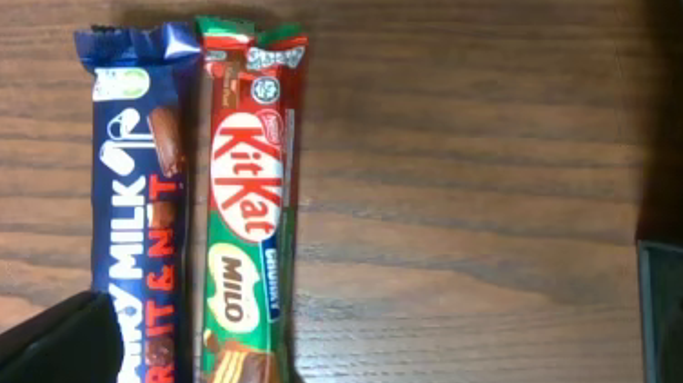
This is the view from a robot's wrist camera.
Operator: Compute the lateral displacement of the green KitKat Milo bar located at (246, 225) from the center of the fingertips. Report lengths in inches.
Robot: left by 1.7 inches
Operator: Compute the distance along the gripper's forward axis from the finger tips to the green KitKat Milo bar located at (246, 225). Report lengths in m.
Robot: 0.082 metres
